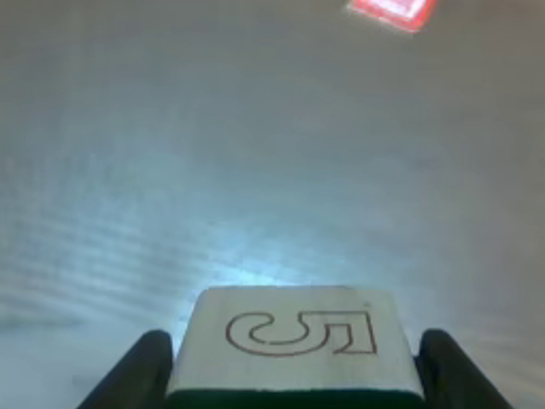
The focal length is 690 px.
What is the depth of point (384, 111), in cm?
30.8
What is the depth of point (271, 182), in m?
0.32
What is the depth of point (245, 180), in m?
0.31
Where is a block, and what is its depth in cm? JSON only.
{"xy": [292, 405], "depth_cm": 7.4}
